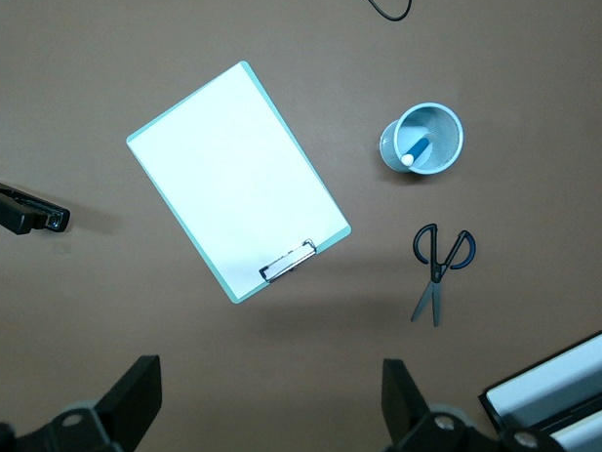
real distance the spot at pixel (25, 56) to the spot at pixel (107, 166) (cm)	20.4
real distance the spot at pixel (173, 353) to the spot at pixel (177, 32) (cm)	50.3
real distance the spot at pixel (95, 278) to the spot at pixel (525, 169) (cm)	69.9
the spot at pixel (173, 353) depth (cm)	61.2
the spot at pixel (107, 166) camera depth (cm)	58.6
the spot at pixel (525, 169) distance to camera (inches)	22.8
